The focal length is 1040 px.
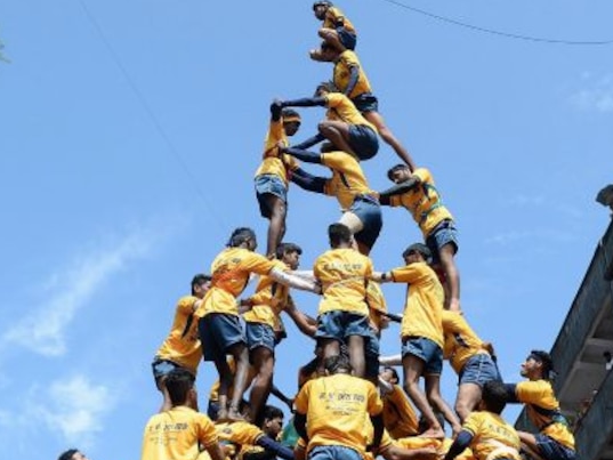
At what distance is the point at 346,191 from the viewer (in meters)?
11.9

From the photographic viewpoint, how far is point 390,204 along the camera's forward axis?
12.2 m

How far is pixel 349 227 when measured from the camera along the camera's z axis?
10.5 meters

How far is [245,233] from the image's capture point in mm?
10148

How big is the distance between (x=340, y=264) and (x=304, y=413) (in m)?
1.54

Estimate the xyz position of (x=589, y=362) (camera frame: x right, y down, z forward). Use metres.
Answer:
(7.00, 3.26, 25.69)

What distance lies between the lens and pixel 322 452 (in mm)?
7664

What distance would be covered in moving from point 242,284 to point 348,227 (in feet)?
4.23

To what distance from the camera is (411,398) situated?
10.00m

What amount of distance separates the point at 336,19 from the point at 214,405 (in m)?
5.93

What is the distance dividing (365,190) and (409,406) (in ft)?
8.92

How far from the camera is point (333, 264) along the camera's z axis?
9.69 metres

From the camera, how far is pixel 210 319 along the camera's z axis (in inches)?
379

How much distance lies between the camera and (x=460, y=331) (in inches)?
406

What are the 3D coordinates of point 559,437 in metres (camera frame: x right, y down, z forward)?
(2.37, 1.94, 9.76)

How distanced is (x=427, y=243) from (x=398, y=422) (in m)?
2.49

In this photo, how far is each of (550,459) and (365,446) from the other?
1.47m

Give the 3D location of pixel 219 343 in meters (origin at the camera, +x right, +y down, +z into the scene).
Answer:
(-0.80, 1.04, 9.71)
